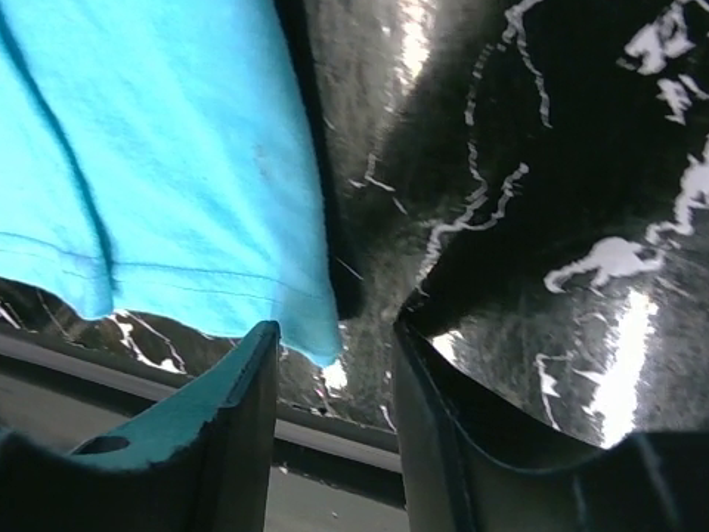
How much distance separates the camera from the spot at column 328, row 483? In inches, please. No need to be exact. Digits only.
9
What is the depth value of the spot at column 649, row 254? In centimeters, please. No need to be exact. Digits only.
11
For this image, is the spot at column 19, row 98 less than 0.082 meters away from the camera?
no
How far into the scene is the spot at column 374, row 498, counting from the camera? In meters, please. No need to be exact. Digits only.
0.21
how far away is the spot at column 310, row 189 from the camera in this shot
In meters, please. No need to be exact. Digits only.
0.13
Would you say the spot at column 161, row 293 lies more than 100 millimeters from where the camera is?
yes
